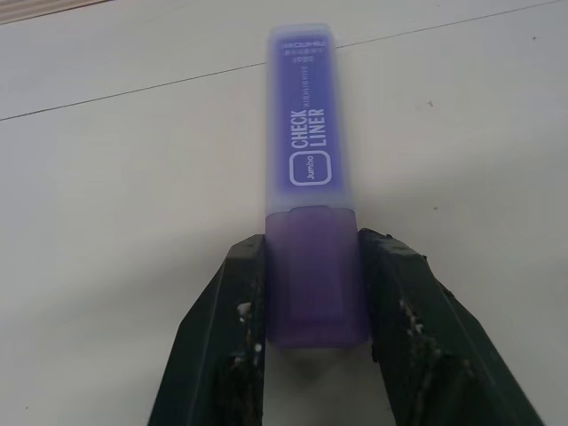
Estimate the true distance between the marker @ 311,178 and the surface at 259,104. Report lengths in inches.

2.3

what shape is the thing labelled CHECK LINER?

It's a long, narrow bar shape.

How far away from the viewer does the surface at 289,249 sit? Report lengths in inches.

3.5

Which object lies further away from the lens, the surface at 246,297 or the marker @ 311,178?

marker @ 311,178

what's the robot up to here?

It looks to be grasping a marker with its gripper.

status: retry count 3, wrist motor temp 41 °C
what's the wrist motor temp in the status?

41 °C

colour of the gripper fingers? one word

Black

